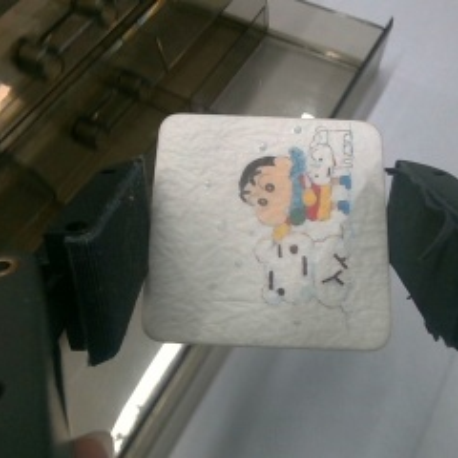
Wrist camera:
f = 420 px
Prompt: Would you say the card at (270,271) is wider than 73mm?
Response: no

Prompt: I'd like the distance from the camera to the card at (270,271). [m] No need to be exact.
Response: ~0.09m

